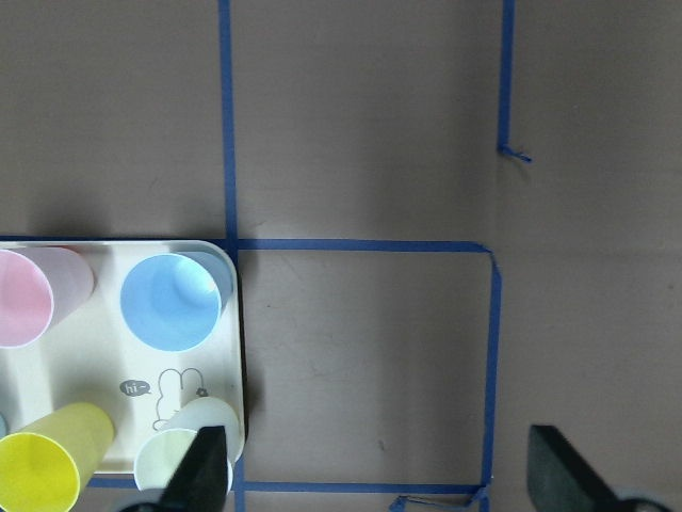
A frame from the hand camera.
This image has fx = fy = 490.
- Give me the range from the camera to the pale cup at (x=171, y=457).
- 436 millimeters
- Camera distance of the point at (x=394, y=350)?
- 460 millimeters
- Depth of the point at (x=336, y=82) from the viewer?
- 424 millimeters
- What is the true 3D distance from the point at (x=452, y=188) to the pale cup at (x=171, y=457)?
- 344 millimeters
